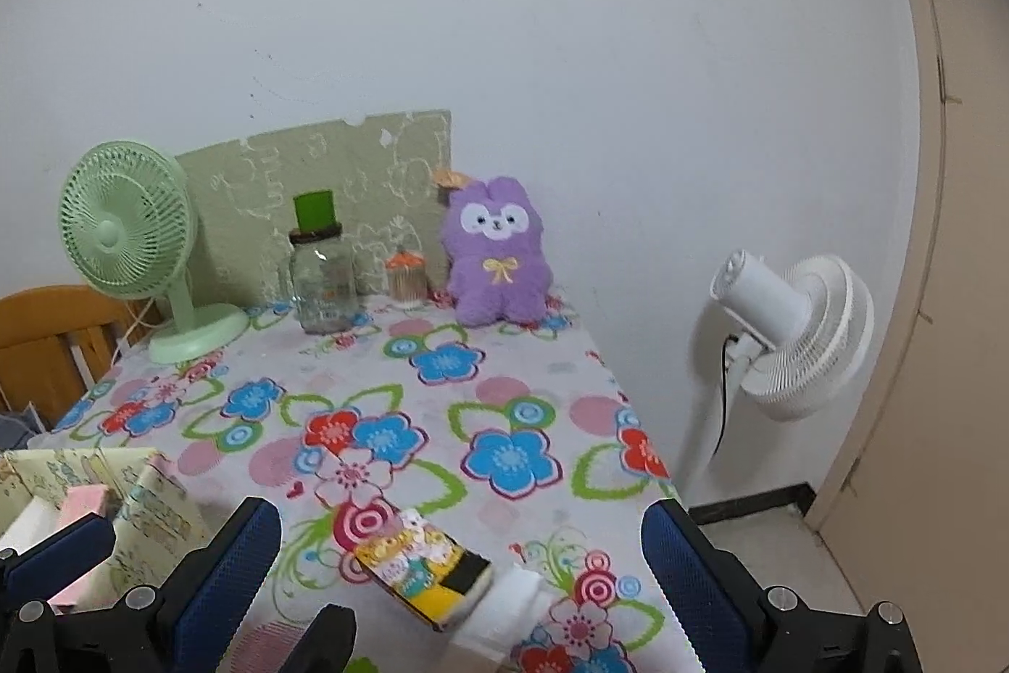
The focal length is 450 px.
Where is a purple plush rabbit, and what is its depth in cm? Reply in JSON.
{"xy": [498, 254], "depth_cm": 55.8}
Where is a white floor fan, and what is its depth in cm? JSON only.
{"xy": [797, 336], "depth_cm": 53.6}
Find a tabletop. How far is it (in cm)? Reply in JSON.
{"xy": [520, 388], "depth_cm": 45.0}
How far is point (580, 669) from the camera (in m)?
0.20
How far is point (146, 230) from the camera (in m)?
0.42
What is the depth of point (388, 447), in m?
0.38
